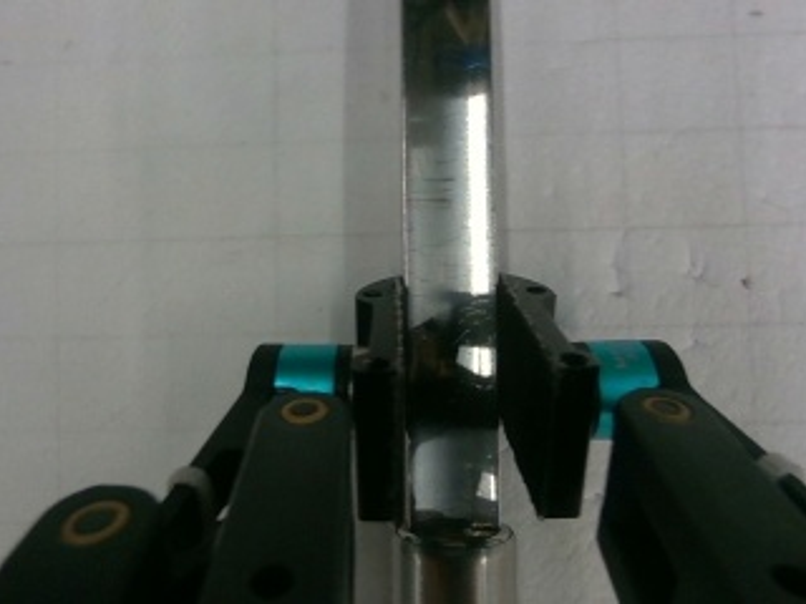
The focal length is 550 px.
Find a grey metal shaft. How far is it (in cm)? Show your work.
Location: (449, 225)
Edges: (405, 266), (493, 266)
Span in pixels = 493 - 405 = 88 px
Real span ~ 1.5 cm
Depth = focal length * real span / span in pixels = 550 * 1.5 / 88 = 9.4 cm
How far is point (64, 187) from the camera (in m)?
0.118
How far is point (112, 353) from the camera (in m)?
0.116
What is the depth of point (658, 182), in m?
0.111
